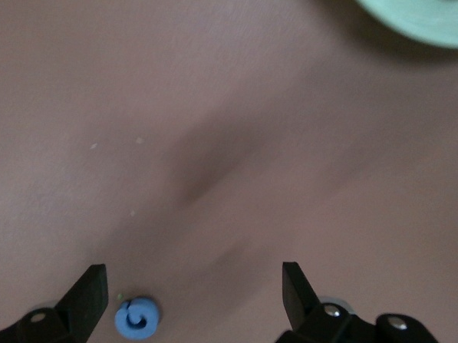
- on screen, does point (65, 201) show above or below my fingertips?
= above
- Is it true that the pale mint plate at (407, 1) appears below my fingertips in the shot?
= no
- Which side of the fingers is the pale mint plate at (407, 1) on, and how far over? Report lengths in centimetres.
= 12.6 to the right
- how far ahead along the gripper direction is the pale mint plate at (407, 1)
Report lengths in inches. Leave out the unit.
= 1.0
